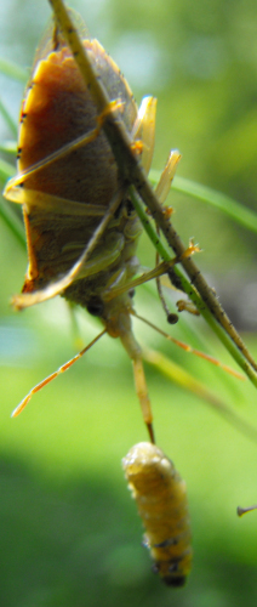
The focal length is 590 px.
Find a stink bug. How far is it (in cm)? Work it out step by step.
Location: (81, 192)
Edge pixels: (56, 24), (150, 436)
Apparent span = sqrt((150 - 56)**2 + (436 - 24)**2) = 423 px
True span ~ 1.7 cm
Distance = focal length * true span / apparent span = 590 * 1.7 / 423 = 2.4 cm
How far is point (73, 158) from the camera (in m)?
0.02
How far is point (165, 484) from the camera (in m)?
0.03
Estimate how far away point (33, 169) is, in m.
0.02
